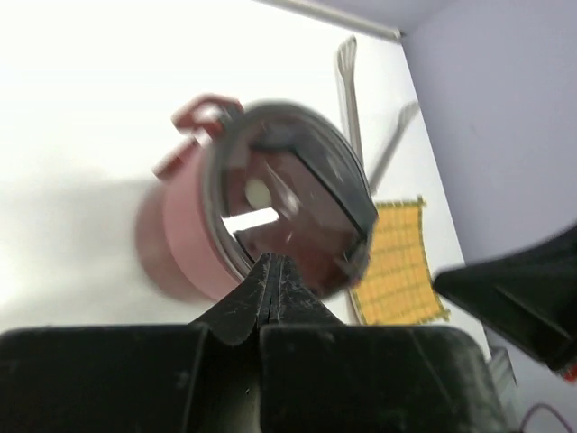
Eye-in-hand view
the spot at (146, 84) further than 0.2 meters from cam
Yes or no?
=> yes
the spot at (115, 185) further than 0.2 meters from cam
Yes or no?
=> yes
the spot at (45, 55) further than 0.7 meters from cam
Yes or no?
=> no
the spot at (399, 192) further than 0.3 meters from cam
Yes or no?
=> yes
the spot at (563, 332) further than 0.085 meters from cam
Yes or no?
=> yes
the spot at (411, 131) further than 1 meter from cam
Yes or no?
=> no
